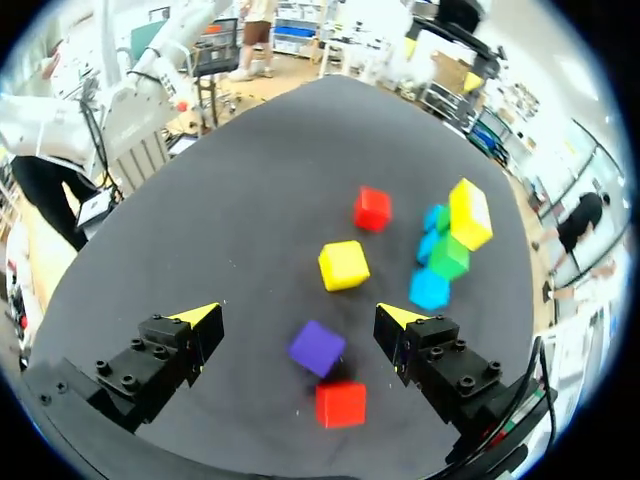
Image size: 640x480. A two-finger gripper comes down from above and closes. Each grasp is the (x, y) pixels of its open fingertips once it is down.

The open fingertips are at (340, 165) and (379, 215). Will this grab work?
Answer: No

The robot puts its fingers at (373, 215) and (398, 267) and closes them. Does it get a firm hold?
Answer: No

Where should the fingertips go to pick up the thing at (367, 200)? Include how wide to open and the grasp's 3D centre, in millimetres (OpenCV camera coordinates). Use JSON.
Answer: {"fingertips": [[358, 192], [382, 238]], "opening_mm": 64, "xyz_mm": [72, -21, 228]}

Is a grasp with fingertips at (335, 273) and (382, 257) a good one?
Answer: No

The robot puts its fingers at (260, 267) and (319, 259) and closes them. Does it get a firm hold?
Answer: No

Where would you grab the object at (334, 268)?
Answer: [[304, 278], [371, 267]]

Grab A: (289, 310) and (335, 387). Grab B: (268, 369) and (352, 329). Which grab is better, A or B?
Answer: B

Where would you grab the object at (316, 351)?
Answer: [[282, 330], [338, 365]]

